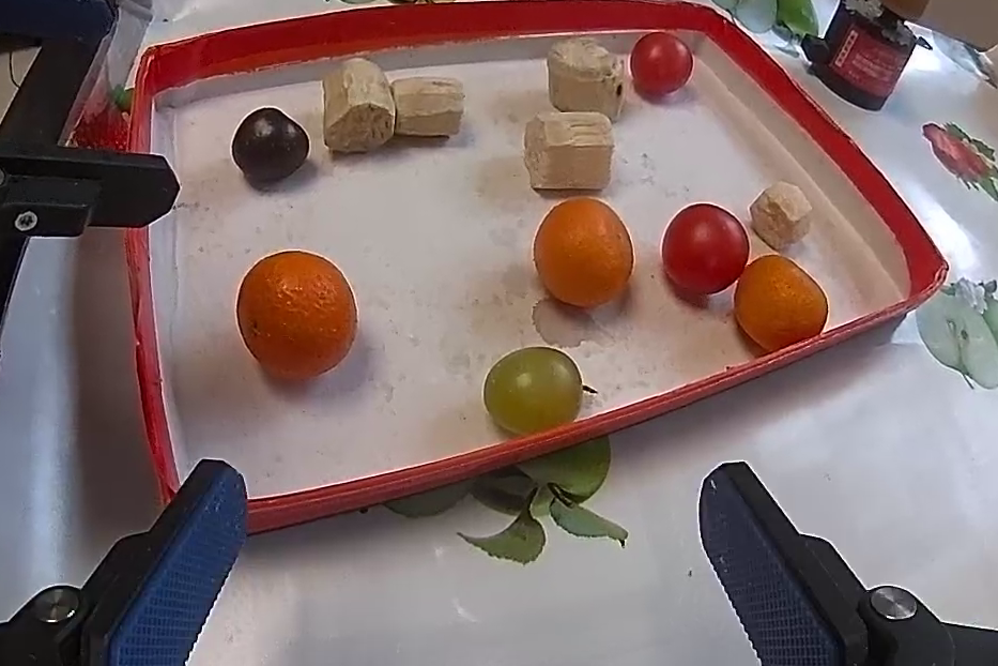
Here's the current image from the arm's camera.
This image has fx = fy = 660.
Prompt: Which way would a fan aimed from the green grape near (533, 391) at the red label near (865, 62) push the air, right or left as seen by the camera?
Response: right

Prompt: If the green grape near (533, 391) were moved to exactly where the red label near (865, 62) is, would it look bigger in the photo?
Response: no

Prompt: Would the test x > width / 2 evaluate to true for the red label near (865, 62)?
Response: yes

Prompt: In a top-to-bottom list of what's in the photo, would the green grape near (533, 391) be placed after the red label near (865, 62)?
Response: yes

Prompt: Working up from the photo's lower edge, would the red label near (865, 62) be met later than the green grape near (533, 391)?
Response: yes

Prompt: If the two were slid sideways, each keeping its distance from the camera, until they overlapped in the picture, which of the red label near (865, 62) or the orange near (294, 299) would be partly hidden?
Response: the red label

